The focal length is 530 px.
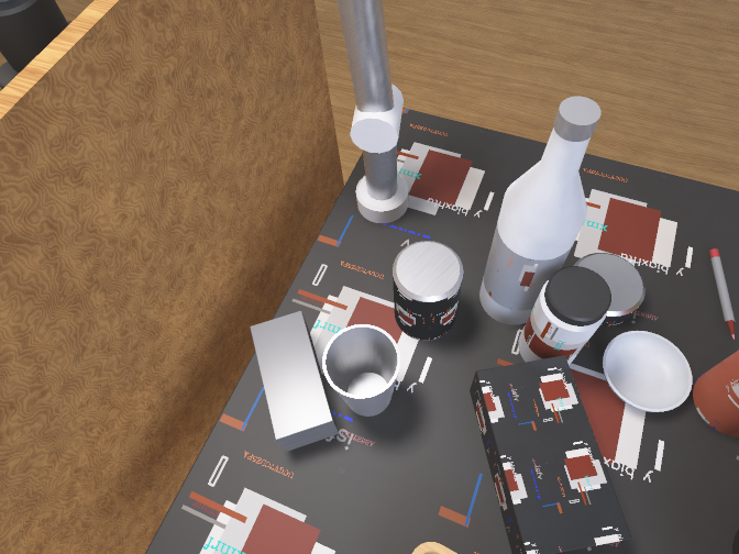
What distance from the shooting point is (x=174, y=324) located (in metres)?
0.661

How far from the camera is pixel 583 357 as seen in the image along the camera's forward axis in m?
0.609

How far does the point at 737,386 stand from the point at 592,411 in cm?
13.9

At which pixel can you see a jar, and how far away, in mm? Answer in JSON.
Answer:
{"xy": [565, 314], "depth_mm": 483}

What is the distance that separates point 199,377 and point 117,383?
0.587 feet

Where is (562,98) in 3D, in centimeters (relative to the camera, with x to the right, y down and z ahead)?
(60.6, -56.1, 166.3)

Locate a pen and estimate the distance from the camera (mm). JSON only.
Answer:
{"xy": [723, 290], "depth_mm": 629}

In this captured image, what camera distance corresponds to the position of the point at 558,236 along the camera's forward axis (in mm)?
471

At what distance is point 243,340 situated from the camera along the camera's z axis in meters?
0.863

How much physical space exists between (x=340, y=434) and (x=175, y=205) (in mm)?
312

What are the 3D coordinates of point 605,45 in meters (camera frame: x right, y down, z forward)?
(0.789, -0.774, 1.770)

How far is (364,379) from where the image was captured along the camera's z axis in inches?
23.94

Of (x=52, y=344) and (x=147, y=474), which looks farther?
(x=147, y=474)

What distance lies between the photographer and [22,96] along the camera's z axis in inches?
15.19

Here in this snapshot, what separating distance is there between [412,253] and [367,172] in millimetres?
148

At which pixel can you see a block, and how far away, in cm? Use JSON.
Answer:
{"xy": [293, 381], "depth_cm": 55.6}

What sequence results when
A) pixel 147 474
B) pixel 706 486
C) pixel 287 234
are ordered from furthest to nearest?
pixel 287 234, pixel 147 474, pixel 706 486

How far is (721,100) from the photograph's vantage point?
1618 millimetres

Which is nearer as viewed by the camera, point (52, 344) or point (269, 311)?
point (52, 344)

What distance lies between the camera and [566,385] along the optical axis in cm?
52.6
